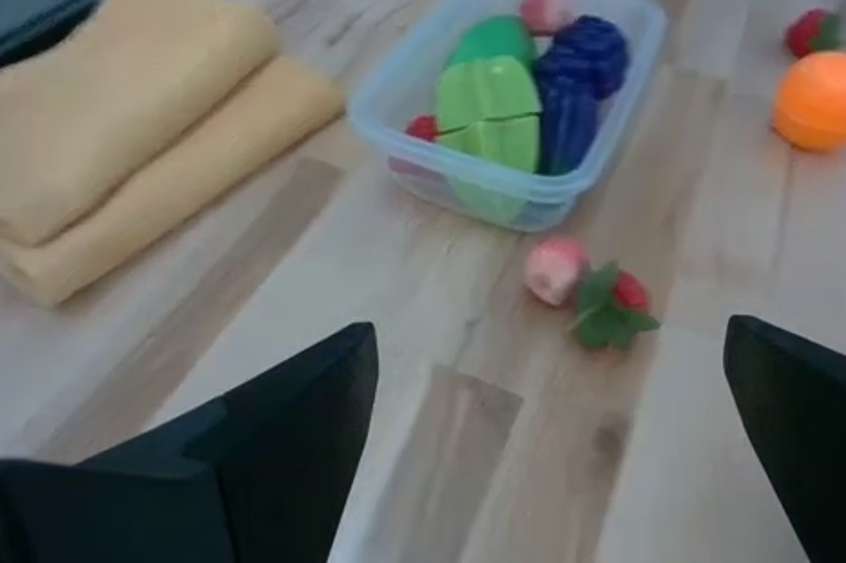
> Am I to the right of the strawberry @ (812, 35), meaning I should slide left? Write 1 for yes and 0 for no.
0
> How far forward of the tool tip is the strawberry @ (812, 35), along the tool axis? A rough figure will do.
0.31 m
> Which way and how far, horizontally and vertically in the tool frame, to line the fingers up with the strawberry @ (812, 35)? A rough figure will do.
0.20 m right / 0.05 m up
